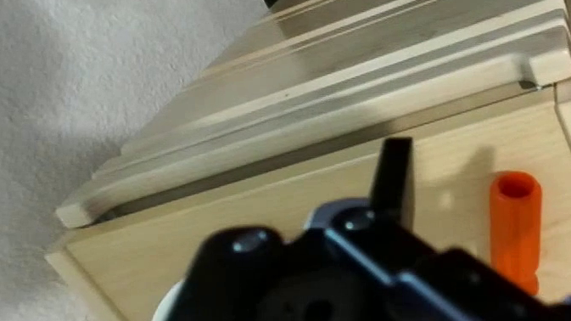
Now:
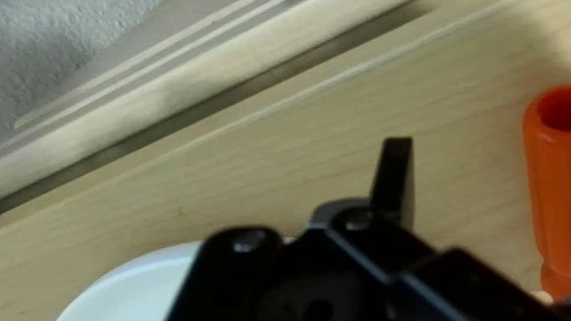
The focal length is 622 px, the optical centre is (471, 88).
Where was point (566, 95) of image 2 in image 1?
[514, 176]
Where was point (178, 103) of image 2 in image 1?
[270, 151]
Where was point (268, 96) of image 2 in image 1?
[338, 156]
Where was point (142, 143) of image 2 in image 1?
[244, 175]
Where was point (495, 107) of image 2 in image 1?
[473, 178]
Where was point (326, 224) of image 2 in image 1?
on the gripper
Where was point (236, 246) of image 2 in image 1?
on the gripper
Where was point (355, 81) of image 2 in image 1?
hidden
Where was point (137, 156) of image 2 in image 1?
[245, 184]
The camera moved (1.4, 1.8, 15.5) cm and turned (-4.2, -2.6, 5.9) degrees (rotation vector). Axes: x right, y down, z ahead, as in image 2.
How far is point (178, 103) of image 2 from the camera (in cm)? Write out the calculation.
In image 1: (270, 151)
Lens distortion: small
With the camera's turn undone = (270, 151) rotated by (4.2, 2.6, -5.9) degrees = (307, 123)
Shift in x = 307 − 178 = 129 px
Pixels from centre = 307 − 471 = -164 px
Depth = (focal length × move right − pixels from centre × move ahead) / shift = (622 × 1.4 − (-164) × 15.5) / 129 = (870.8 − (-2542)) / 129 = 3412.8 / 129 = 26.5 cm
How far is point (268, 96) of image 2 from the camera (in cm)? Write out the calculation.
In image 1: (338, 156)
Lens distortion: small
With the camera's turn undone = (338, 156) rotated by (4.2, 2.6, -5.9) degrees = (373, 121)
Shift in x = 373 − 268 = 105 px
Pixels from centre = 373 − 471 = -98 px
Depth = (focal length × move right − pixels from centre × move ahead) / shift = (622 × 1.4 − (-98) × 15.5) / 105 = (870.8 − (-1519)) / 105 = 2389.8 / 105 = 22.8 cm
